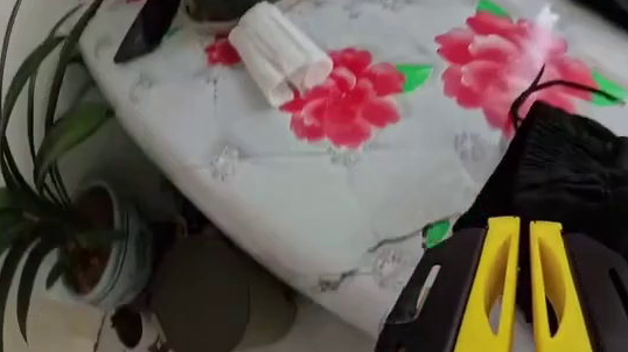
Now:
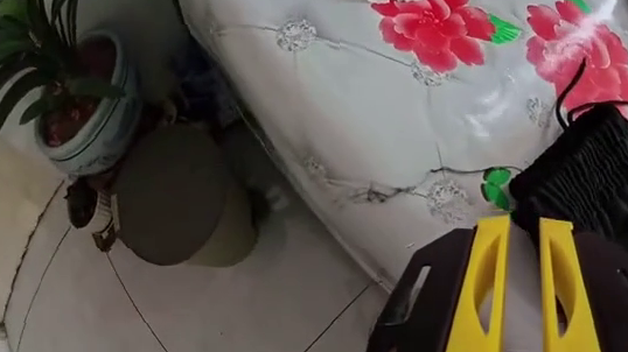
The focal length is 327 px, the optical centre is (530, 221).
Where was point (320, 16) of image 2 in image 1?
[239, 137]
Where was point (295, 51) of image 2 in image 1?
[228, 179]
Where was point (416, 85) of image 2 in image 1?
[336, 170]
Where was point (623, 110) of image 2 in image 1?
[568, 104]
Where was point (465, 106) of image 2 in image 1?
[389, 171]
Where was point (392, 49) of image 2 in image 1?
[307, 143]
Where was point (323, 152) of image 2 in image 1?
[278, 259]
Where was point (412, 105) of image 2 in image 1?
[338, 191]
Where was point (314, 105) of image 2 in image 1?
[257, 222]
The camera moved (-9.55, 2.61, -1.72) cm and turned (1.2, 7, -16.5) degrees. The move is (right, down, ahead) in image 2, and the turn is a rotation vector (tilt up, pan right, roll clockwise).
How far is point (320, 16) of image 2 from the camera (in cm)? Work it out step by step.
Same point in image 1: (239, 137)
Lens distortion: too large to triangulate
Depth ≈ 23.8 cm
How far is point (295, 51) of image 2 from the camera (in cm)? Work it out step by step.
Same point in image 1: (228, 179)
Lens distortion: too large to triangulate
Depth ≈ 22.4 cm
